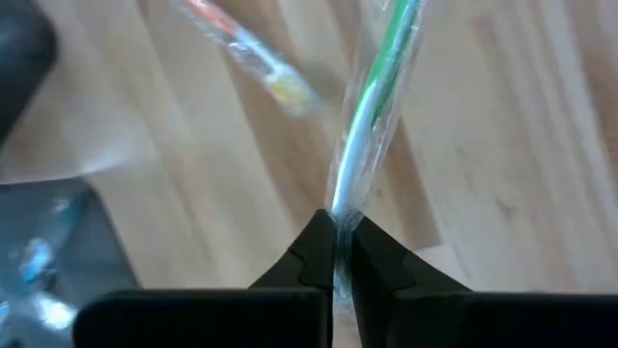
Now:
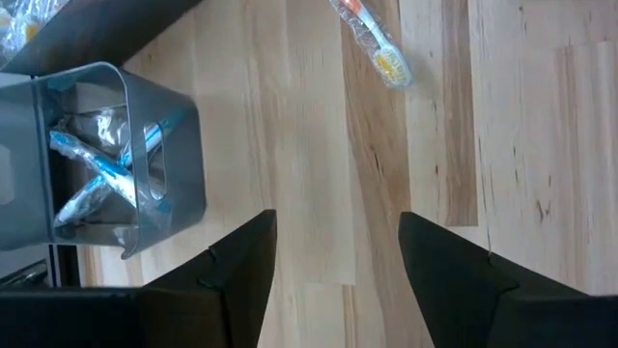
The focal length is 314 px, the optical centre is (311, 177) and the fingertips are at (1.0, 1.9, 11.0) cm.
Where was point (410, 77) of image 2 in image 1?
[316, 97]
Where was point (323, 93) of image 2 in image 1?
[226, 138]
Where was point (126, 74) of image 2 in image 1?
out of view
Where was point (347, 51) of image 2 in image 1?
[237, 83]
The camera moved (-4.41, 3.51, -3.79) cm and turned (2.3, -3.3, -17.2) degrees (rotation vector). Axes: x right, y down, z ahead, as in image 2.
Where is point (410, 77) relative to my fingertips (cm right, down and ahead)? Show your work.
Same point in image 1: (316, 97)
Lens distortion: small
Without the rotation = (316, 97) rotated by (-2.3, 3.3, 17.2) degrees = (355, 117)
Parallax in x = 355 - 410 = -55 px
Pixels from centre = 355 - 311 = 44 px
Depth = (focal length × move right - pixels from centre × move ahead) / parallax = (314 × (-4.41) - 44 × (-3.79)) / (-55) = (-1384.74 - (-166.76)) / (-55) = -1217.98 / (-55) = 22.1 cm
Right of the camera = (x - centre x) × depth / focal length = (410 - 311) × 22.1 / 314 = 7.0 cm
Down from the camera = (y - centre y) × depth / focal length = (77 - 177) × 22.1 / 314 = -7.0 cm
Offset = (right, down, depth) - fingertips = (7.0, -7.0, 22.1) - (1.0, 1.9, 11.0) = (6.0, -8.9, 11.1) cm
Between the fingers? no
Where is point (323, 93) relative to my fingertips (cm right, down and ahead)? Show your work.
Same point in image 1: (226, 138)
Lens distortion: small
Without the rotation = (226, 138) rotated by (-2.3, 3.3, 17.2) degrees = (258, 131)
Parallax in x = 258 - 323 = -65 px
Pixels from centre = 258 - 311 = -53 px
Depth = (focal length × move right - pixels from centre × move ahead) / parallax = (314 × (-4.41) - (-53) × (-3.79)) / (-65) = (-1384.74 - 200.87) / (-65) = -1585.61 / (-65) = 24.4 cm
Right of the camera = (x - centre x) × depth / focal length = (323 - 311) × 24.4 / 314 = 0.9 cm
Down from the camera = (y - centre y) × depth / focal length = (93 - 177) × 24.4 / 314 = -6.5 cm
Offset = (right, down, depth) - fingertips = (0.9, -6.5, 24.4) - (1.0, 1.9, 11.0) = (-0.1, -8.4, 13.4) cm
Between the fingers? no
